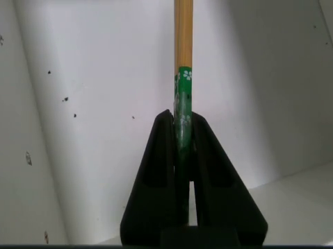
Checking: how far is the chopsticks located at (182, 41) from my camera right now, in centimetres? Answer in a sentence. The camera is separated from the chopsticks located at (182, 41) by 10.5 centimetres.
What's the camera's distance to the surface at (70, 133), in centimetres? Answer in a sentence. In camera coordinates, the surface at (70, 133) has a depth of 23.5 centimetres.
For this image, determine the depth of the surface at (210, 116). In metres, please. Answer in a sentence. Relative to the camera, the surface at (210, 116) sits at a depth of 0.265 metres.
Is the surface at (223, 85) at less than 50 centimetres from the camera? Yep.
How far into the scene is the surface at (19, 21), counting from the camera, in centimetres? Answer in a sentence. The range from the camera to the surface at (19, 21) is 23.5 centimetres.
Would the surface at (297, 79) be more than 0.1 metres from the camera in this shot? Yep.
